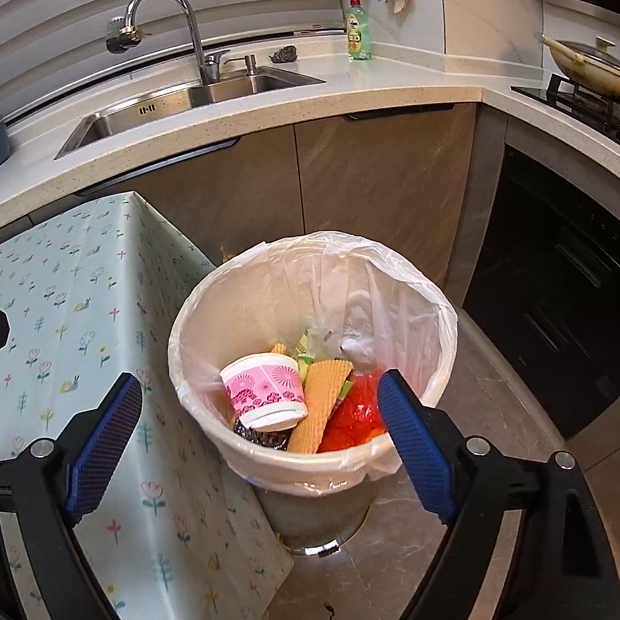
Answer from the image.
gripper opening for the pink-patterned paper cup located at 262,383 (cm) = 7.6
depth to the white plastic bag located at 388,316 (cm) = 36.0
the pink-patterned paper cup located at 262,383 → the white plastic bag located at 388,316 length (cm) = 15.5
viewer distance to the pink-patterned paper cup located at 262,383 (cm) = 34.6
